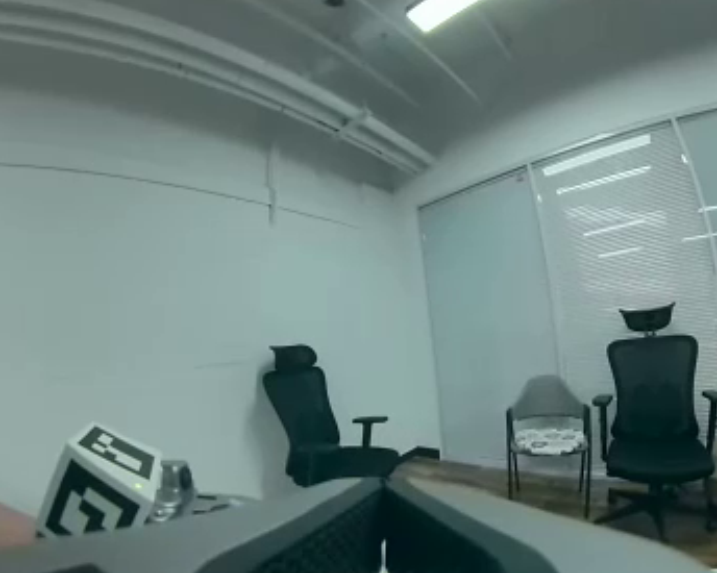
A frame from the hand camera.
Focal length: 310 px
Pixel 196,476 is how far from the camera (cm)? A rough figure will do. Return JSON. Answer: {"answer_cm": 153}
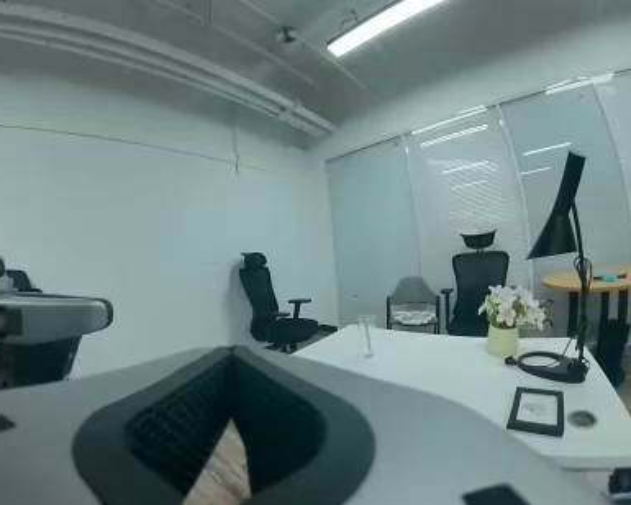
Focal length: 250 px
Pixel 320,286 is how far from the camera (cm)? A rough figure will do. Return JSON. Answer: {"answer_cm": 350}
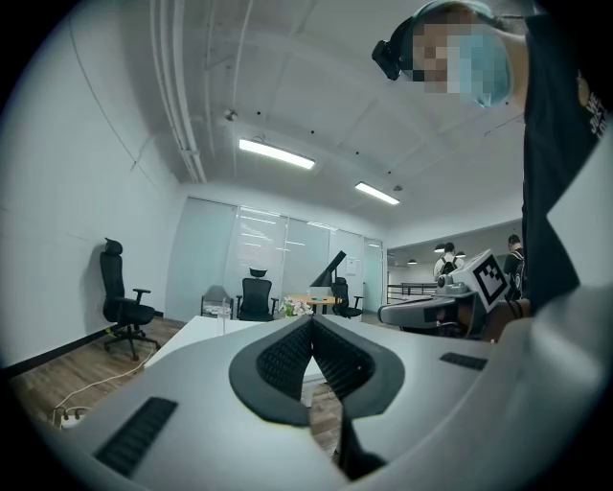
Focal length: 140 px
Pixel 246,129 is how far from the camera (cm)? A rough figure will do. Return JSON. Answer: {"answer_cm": 219}
